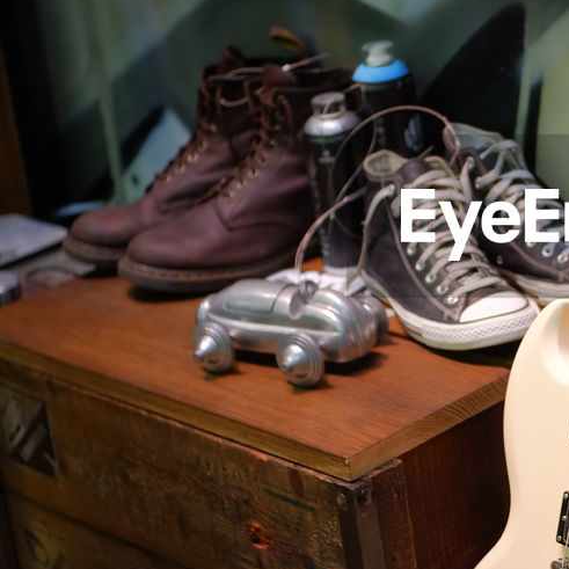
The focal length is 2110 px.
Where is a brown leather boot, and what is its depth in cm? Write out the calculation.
Position in the image: (242, 199)
Endpoints: (174, 291), (340, 72)
Apparent size = √((340 − 174)² + (291 − 72)²) = 275 px
Real size ≈ 27.3 cm
Depth = focal length × real size / apparent size = 2110 × 27.3 / 275 = 209.5 cm
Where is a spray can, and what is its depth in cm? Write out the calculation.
Position in the image: (333, 176)
Endpoints: (327, 93), (340, 267)
Apparent size = √((340 − 327)² + (267 − 93)²) = 174 px
Real size ≈ 16.9 cm
Depth = focal length × real size / apparent size = 2110 × 16.9 / 174 = 204.9 cm
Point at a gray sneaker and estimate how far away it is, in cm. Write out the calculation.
Position in the image: (432, 263)
Endpoints: (369, 155), (487, 345)
Apparent size = √((487 − 369)² + (345 − 155)²) = 224 px
Real size ≈ 20.5 cm
Depth = focal length × real size / apparent size = 2110 × 20.5 / 224 = 193.1 cm
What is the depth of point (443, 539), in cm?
183.0
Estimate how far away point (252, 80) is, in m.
2.129
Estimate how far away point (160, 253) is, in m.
2.076
